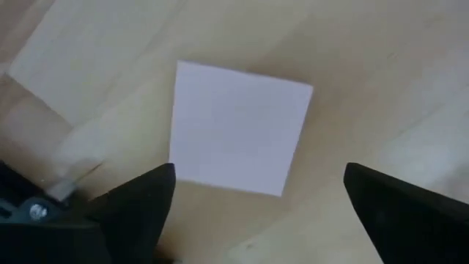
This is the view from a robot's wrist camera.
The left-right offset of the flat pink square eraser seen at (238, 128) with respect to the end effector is 0.9 centimetres left.
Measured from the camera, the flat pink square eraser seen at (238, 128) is 14.7 centimetres away.
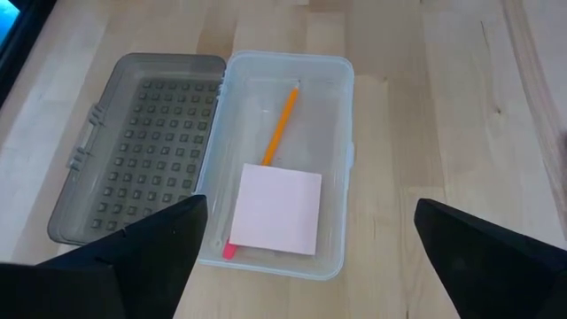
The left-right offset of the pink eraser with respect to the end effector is 6.0 centimetres left.
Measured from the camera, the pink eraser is 25.8 centimetres away.
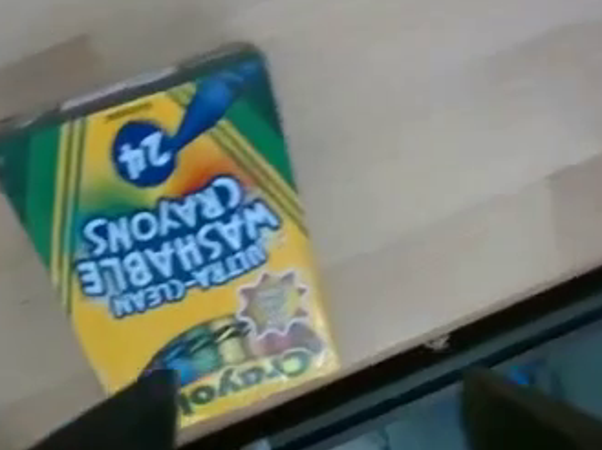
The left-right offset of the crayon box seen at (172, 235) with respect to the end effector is 3.4 centimetres left.
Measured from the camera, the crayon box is 16.0 centimetres away.
